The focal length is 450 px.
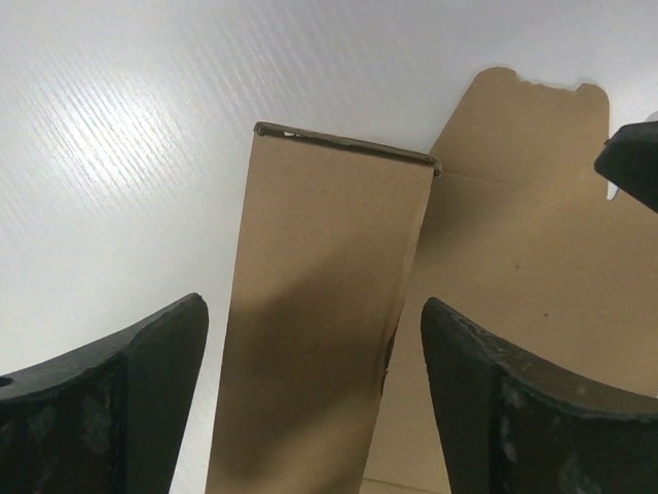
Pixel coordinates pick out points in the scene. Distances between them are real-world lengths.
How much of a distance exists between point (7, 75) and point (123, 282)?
114mm

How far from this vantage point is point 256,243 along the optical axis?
0.127 metres

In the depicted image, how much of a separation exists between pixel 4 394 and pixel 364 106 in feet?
0.572

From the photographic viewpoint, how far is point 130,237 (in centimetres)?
22.5

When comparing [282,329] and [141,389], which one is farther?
[282,329]

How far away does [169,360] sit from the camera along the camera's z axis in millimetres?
113

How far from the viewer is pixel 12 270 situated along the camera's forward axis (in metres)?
0.235

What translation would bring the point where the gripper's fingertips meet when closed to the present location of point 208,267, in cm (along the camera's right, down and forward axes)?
(-5.6, -0.8, 7.6)

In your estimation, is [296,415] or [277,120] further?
[277,120]

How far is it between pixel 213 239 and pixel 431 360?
13.1cm

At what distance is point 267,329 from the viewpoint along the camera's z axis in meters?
0.132

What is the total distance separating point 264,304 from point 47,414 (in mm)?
70

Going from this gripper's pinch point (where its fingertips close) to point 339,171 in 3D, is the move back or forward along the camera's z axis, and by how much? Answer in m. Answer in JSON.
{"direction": "back", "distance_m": 0.030}

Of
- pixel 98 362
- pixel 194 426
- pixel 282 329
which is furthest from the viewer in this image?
pixel 194 426

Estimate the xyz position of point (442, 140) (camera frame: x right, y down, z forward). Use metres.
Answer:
(0.052, -0.049, 0.203)

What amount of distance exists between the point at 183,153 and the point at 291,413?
137mm

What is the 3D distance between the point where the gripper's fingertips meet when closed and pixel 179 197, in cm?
10.6

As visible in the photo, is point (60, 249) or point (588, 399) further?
point (60, 249)

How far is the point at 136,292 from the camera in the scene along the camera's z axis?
9.12 inches

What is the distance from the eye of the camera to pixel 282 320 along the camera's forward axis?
13.1 centimetres

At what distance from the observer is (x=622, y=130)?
8.4cm

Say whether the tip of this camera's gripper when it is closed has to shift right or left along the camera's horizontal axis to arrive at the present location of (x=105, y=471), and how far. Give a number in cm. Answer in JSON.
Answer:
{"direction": "left", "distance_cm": 3.6}

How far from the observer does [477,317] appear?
8.63 inches

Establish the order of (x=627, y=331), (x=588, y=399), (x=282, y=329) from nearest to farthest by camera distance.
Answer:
1. (x=588, y=399)
2. (x=282, y=329)
3. (x=627, y=331)

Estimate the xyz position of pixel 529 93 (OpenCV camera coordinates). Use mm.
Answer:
(89, -68, 196)

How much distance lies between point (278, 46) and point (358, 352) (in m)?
0.144

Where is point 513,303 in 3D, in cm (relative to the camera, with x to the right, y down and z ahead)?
(9.0, 2.8, 21.6)
